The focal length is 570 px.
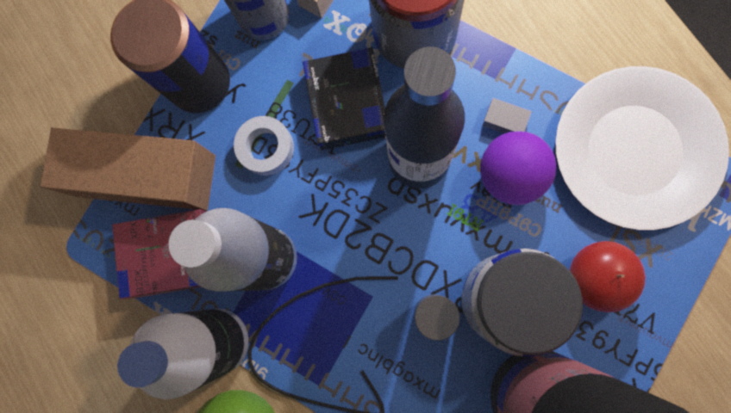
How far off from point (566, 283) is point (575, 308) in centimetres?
1.9

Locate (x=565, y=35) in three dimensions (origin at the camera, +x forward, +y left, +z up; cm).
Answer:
(57.1, -19.9, 17.0)

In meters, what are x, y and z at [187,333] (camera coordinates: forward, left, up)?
(0.430, 0.133, -0.095)

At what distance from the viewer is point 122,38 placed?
0.467 m

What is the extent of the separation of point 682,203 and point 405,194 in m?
0.253

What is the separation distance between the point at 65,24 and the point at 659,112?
0.612 meters

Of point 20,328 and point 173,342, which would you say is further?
point 20,328

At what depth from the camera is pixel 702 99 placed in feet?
1.751

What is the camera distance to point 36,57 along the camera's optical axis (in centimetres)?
60.6

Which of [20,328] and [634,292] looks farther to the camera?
[20,328]

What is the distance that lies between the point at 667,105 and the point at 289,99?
0.365m

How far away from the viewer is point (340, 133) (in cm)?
54.0

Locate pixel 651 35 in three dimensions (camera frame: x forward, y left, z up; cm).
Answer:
(56.5, -28.1, 16.9)

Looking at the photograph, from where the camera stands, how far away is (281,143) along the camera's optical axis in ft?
1.815

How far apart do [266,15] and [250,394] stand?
347 mm

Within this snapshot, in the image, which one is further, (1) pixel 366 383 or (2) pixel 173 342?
(1) pixel 366 383

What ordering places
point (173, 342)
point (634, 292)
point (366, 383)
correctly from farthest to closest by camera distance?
point (366, 383), point (634, 292), point (173, 342)

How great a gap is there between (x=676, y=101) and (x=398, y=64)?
26.4 centimetres

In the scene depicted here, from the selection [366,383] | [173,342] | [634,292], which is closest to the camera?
[173,342]

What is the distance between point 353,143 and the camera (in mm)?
565

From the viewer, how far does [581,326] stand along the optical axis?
0.530 meters

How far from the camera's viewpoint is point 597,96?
1.790ft

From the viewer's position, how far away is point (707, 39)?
1466mm
